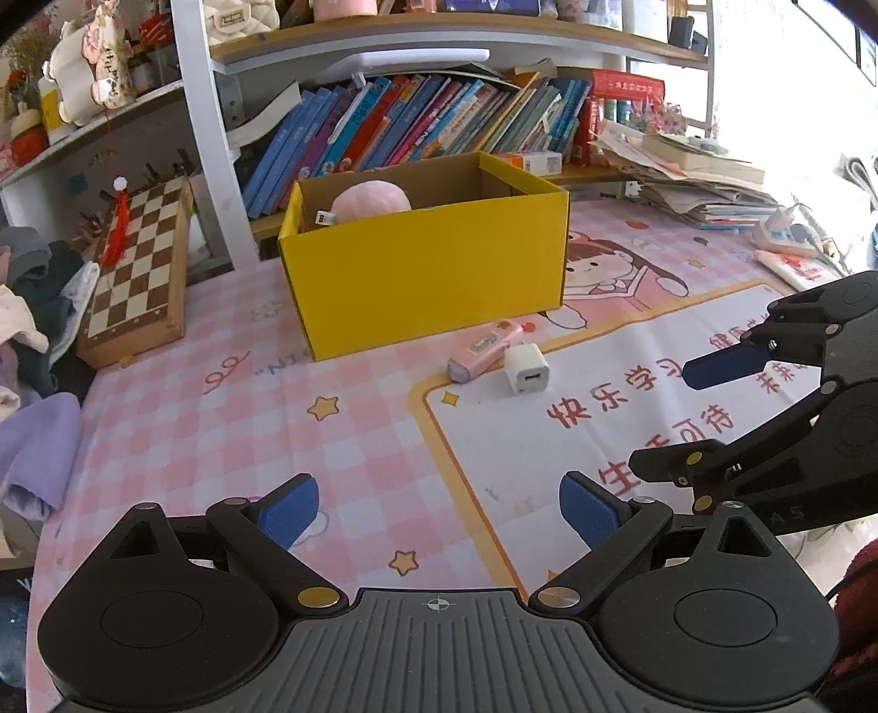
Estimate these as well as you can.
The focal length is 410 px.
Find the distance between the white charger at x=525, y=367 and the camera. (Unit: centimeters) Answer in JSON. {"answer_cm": 29.0}
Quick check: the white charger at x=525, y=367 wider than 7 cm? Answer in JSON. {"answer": false}
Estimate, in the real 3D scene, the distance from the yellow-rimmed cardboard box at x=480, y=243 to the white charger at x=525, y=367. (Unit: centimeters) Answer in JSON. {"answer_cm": 10.9}
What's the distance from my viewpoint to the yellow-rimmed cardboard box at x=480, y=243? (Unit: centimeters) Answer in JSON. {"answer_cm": 31.9}
